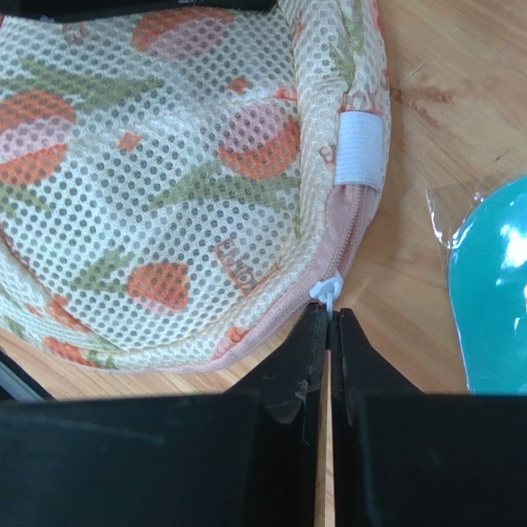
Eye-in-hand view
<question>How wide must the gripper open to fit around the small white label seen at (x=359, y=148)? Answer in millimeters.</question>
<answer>roughly 14 mm</answer>
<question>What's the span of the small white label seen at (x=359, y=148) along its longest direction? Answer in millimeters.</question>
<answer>roughly 22 mm</answer>
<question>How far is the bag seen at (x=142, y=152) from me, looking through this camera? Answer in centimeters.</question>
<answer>roughly 13.6 cm</answer>
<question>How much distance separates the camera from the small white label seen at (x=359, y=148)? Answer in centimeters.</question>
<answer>roughly 13.7 cm</answer>
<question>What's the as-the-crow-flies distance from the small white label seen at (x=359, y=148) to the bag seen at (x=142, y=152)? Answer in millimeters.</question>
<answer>roughly 63 mm</answer>
